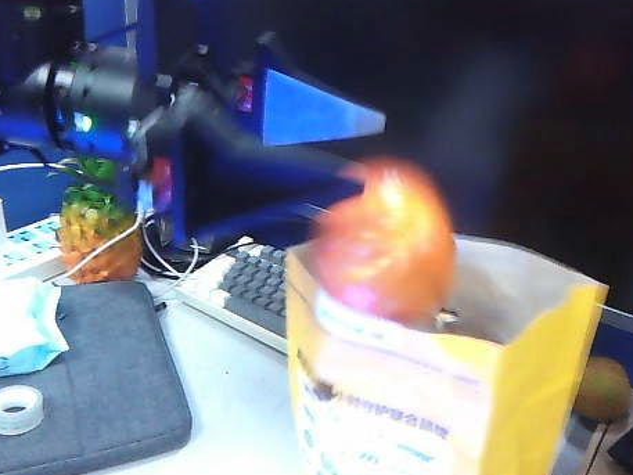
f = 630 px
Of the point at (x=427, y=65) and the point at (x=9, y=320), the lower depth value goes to the point at (x=427, y=65).
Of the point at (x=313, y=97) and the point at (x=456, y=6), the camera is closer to the point at (x=313, y=97).
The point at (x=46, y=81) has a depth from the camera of 30 cm.
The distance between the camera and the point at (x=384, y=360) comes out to 35 cm.
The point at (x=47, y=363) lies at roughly 63 cm from the camera.
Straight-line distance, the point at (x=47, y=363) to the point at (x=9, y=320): 6 cm.
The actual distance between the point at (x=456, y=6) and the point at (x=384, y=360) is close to 31 cm.
